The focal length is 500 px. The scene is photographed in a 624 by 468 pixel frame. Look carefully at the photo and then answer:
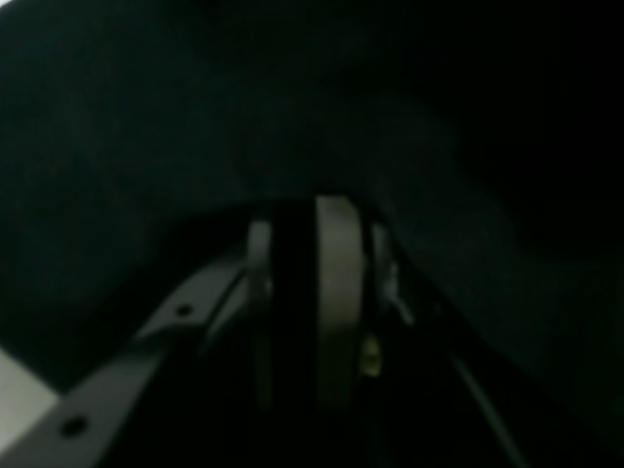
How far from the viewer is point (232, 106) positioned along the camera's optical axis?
0.131m

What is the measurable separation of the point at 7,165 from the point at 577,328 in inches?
5.79

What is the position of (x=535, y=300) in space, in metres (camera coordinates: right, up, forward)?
(0.059, -0.017, 0.130)

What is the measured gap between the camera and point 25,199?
118mm

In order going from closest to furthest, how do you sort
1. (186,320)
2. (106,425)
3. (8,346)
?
(106,425)
(186,320)
(8,346)

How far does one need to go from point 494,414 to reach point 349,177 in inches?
3.15

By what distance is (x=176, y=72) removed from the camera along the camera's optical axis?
0.423 feet

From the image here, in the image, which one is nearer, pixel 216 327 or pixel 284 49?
pixel 216 327

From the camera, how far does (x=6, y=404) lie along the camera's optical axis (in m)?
0.112

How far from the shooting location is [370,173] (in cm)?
13.2

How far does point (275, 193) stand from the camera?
128 millimetres

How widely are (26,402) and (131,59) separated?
0.280ft

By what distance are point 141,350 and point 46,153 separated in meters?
0.069

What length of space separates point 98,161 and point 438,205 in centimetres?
8.6

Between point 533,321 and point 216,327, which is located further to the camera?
point 533,321

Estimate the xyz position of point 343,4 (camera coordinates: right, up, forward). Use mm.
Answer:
(9, 61, 137)

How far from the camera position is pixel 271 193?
12.8cm

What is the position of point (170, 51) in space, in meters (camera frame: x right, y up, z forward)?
(-0.036, 0.046, 0.129)

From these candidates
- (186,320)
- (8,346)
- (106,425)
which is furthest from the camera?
(8,346)

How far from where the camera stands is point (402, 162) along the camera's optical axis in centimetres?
13.4

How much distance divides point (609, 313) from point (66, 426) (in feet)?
0.427

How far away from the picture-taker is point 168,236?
122mm

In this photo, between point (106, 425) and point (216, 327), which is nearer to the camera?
point (106, 425)
